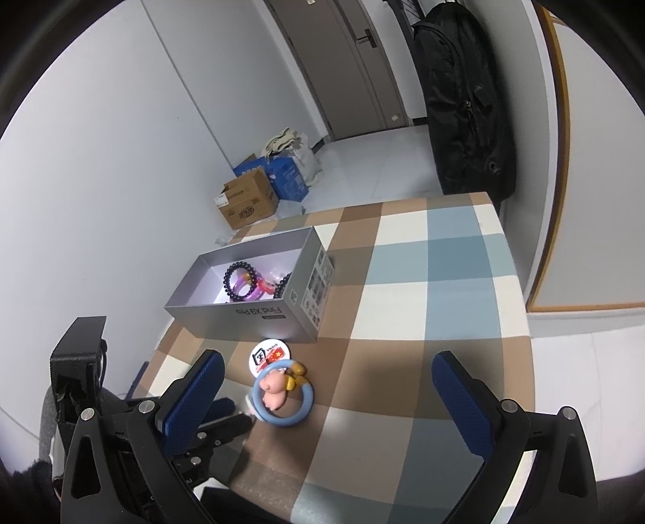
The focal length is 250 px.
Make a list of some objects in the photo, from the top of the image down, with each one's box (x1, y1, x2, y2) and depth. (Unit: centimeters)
white plastic bag: [281, 132, 322, 187]; 155.9 cm
blue cardboard box: [233, 157, 308, 202]; 133.6 cm
brown cardboard box: [215, 168, 278, 229]; 112.5 cm
white plastic bag: [253, 200, 305, 224]; 124.4 cm
gray phone box: [165, 227, 334, 343]; 30.3 cm
white plastic bag: [214, 231, 234, 248]; 121.1 cm
black bead bracelet: [223, 261, 258, 302]; 29.8 cm
purple bracelet: [232, 273, 264, 301]; 31.7 cm
round white badge: [248, 339, 291, 378]; 22.1 cm

